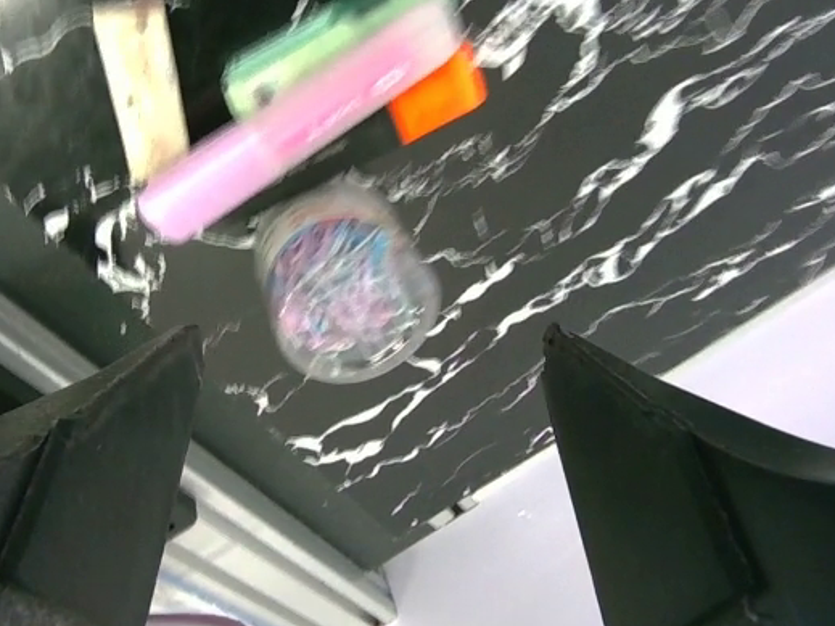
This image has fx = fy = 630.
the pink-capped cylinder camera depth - 20.1 centimeters
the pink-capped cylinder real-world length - 12.0 centimeters
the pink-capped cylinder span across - 2.1 centimeters
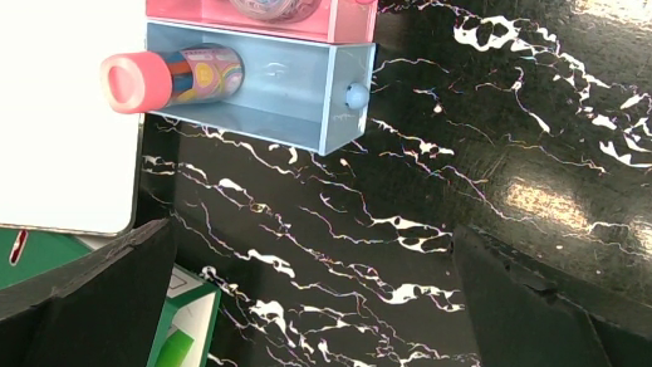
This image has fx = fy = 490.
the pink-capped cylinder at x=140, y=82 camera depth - 32.6 centimeters
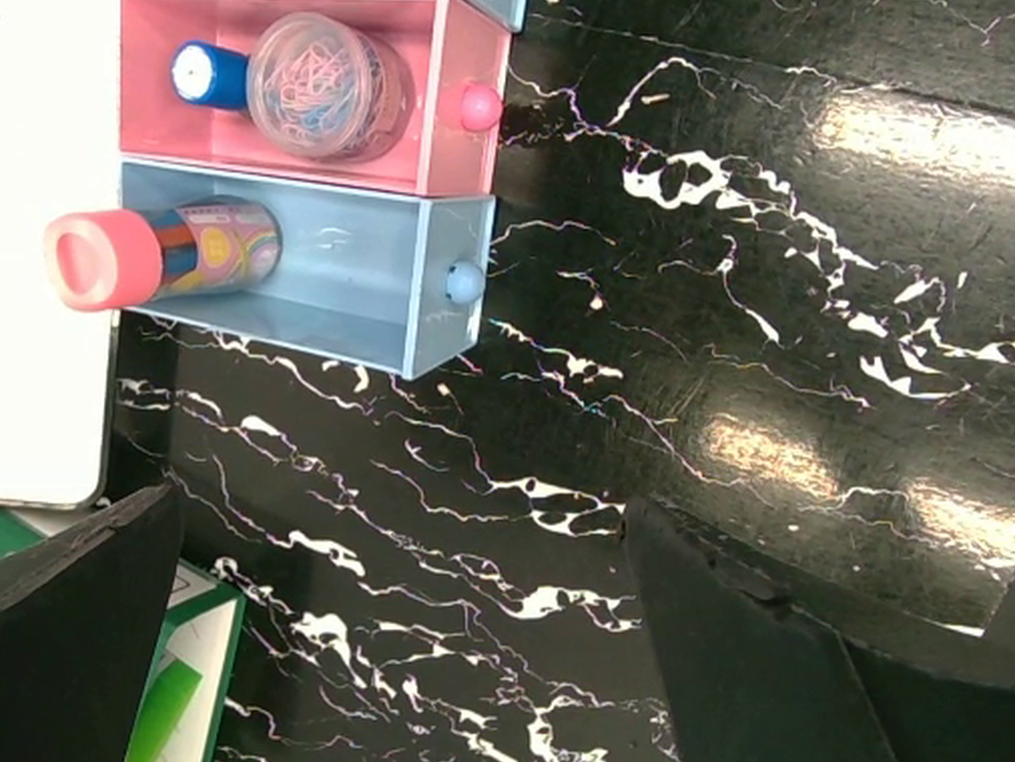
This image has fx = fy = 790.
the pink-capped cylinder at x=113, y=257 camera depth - 31.7 centimeters
